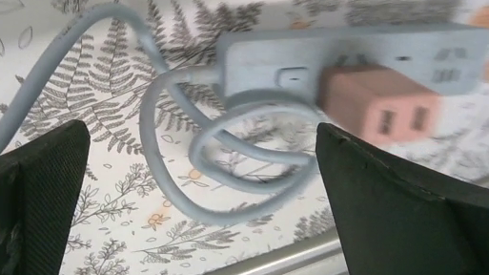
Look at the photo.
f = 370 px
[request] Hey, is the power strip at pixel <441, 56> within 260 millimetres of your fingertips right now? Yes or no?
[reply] yes
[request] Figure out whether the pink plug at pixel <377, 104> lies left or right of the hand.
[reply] right
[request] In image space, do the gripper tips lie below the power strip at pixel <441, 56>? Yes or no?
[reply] yes
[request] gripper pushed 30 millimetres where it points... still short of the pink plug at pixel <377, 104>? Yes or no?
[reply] no
